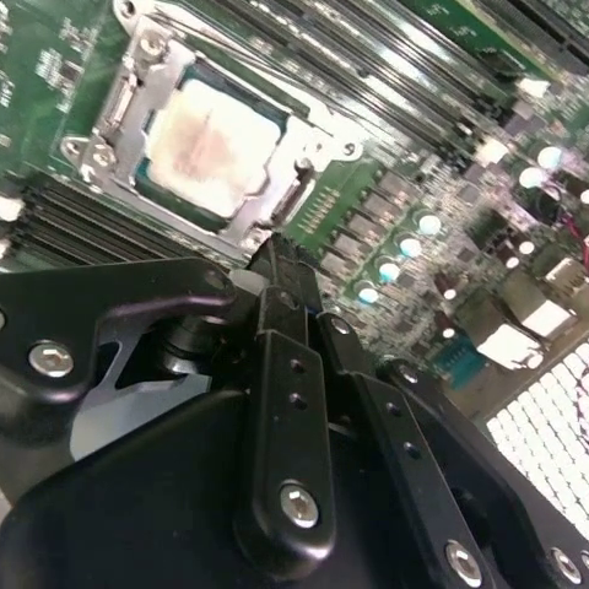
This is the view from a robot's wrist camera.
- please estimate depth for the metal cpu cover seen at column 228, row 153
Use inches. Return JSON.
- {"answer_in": 7.3}
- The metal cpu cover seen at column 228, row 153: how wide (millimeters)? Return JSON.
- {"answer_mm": 83}
